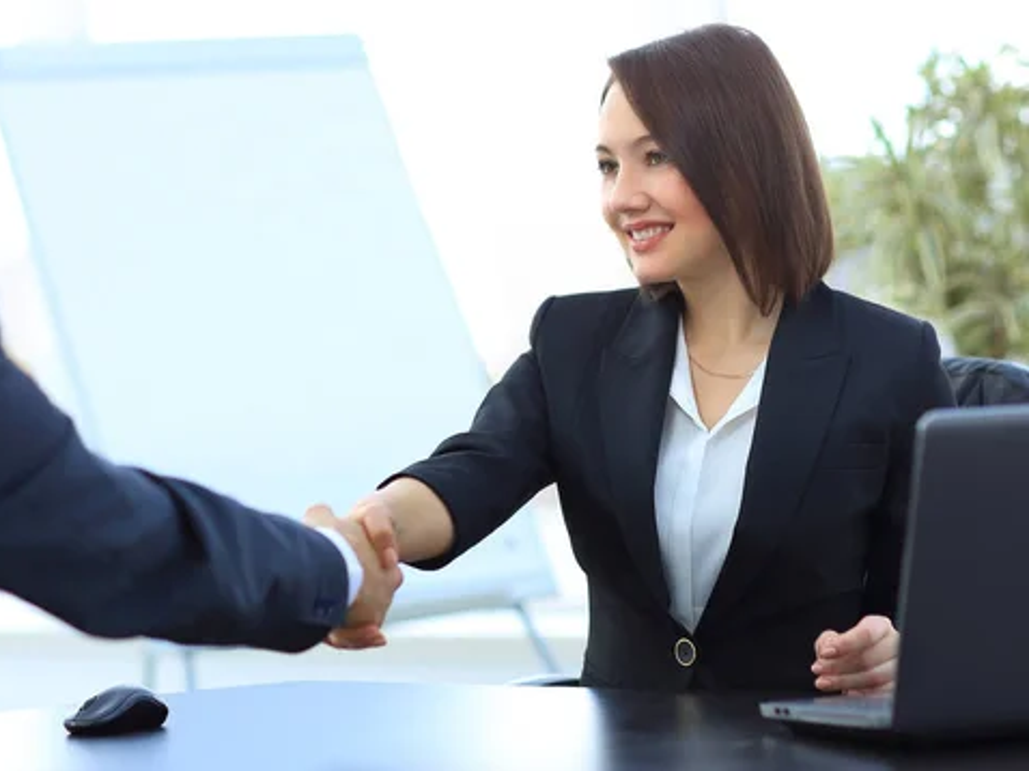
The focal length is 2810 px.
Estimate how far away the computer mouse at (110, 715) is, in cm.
259.4
